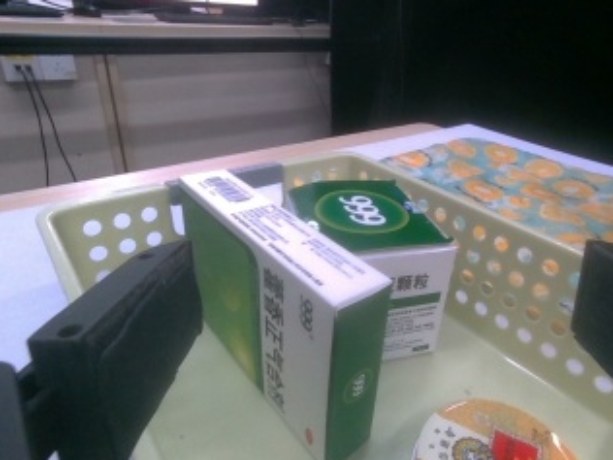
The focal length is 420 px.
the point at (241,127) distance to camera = 70 inches.
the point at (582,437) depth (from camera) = 8 inches.
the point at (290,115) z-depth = 75 inches.
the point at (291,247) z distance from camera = 7 inches.
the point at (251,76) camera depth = 67 inches.
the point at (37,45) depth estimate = 40 inches.
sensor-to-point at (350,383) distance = 7 inches.
